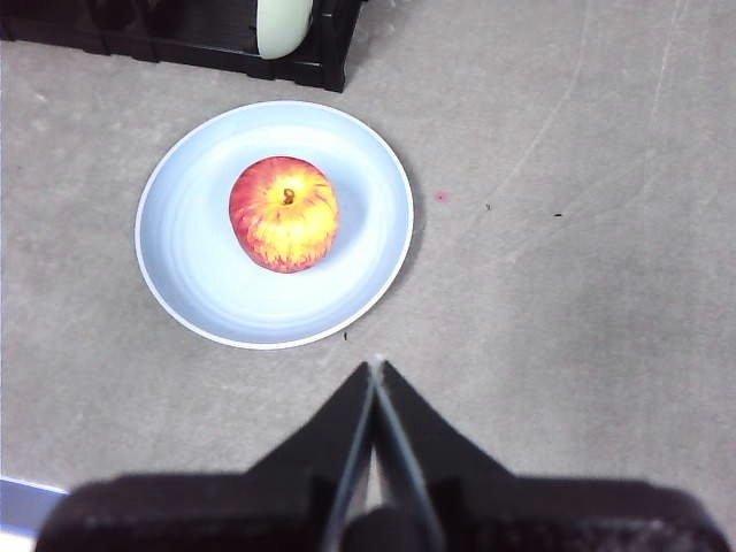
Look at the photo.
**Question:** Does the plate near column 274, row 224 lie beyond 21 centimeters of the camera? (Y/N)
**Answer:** Y

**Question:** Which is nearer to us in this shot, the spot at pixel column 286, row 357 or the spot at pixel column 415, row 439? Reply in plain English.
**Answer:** Depth-wise, of the spot at pixel column 286, row 357 and the spot at pixel column 415, row 439, the nearer is the spot at pixel column 415, row 439.

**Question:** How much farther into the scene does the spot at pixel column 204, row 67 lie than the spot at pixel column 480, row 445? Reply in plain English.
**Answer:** Measured from the camera, the spot at pixel column 204, row 67 sits behind the spot at pixel column 480, row 445 by 11.7 centimeters.

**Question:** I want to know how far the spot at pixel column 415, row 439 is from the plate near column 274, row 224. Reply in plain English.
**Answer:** In the real scene, the spot at pixel column 415, row 439 and the plate near column 274, row 224 are separated by 24.9 centimeters, point to point.

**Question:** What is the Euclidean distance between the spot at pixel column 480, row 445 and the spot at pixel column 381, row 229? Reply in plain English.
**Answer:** The estimated distance from the spot at pixel column 381, row 229 to the spot at pixel column 480, row 445 is 16.8 centimeters.

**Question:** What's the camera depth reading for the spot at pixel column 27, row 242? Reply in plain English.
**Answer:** From the lens, the spot at pixel column 27, row 242 is about 39.4 centimeters away.

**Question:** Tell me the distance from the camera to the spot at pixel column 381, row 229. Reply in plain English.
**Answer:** The scene depth at the spot at pixel column 381, row 229 is 39.3 centimeters.

